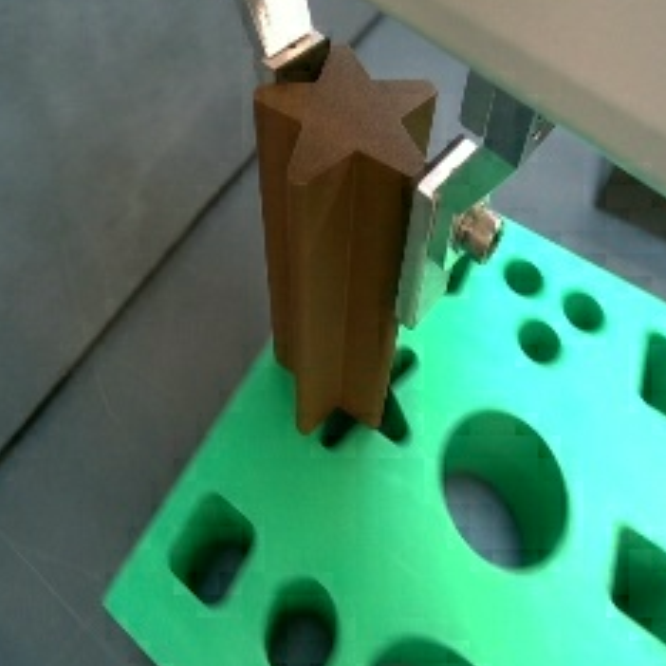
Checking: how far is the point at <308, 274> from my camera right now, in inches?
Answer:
4.8 inches
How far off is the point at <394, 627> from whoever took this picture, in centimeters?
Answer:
15.8 centimeters
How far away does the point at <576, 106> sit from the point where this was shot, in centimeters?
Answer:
6.6 centimeters
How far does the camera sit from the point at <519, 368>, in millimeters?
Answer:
211 millimeters
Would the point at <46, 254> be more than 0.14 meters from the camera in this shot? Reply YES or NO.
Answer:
YES
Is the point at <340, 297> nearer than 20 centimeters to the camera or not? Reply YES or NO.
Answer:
YES
